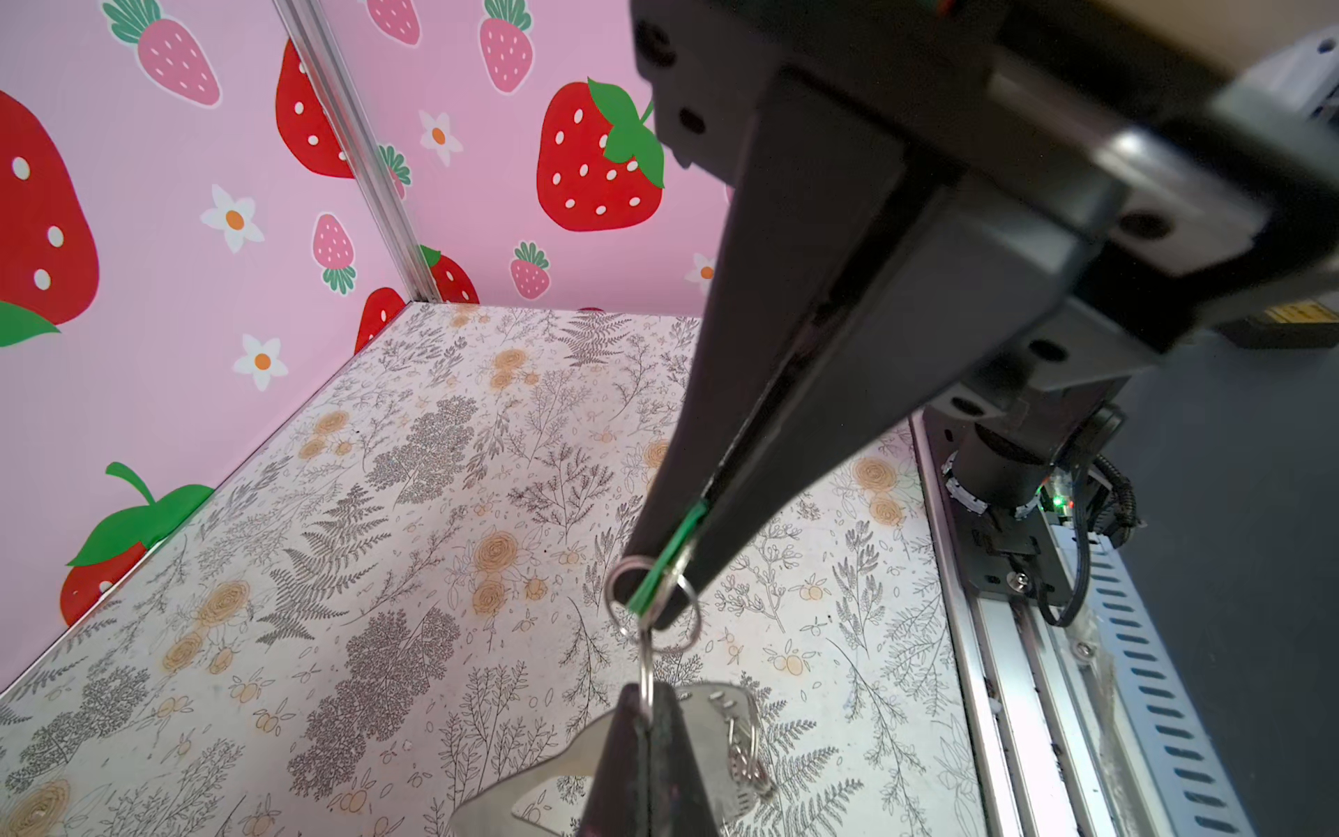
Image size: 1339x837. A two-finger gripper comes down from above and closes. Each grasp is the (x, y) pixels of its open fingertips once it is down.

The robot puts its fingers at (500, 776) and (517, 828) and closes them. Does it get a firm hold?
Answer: No

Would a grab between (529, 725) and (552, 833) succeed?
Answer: Yes

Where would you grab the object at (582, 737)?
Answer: [[538, 727], [572, 813]]

